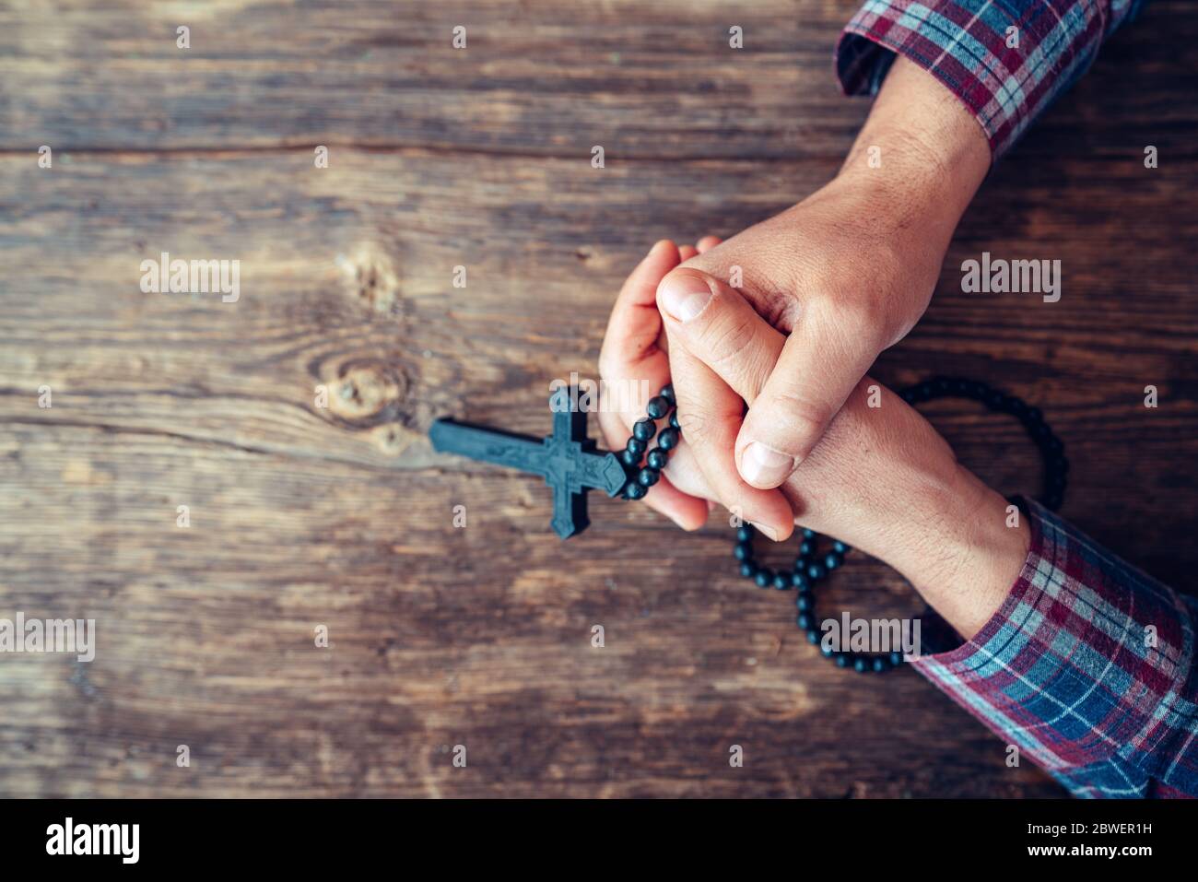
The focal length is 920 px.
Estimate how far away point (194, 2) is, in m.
0.41
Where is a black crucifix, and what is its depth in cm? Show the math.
Location: (544, 458)
Edges: (434, 422), (623, 487)
Span in the image = √((623 − 434)² + (487 − 422)²) = 200 px
True span ≈ 7.8 cm
Distance from the camera = focal length × true span ÷ span in the image = 920 × 7.8 ÷ 200 = 35.9 cm
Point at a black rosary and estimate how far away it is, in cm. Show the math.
Location: (645, 469)
Edges: (434, 445), (1057, 507)
Span in the image = √((1057 − 434)² + (507 − 445)²) = 626 px
True span ≈ 24.6 cm
Distance from the camera = focal length × true span ÷ span in the image = 920 × 24.6 ÷ 626 = 36.2 cm
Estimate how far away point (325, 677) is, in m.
0.42
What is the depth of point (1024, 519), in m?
0.35
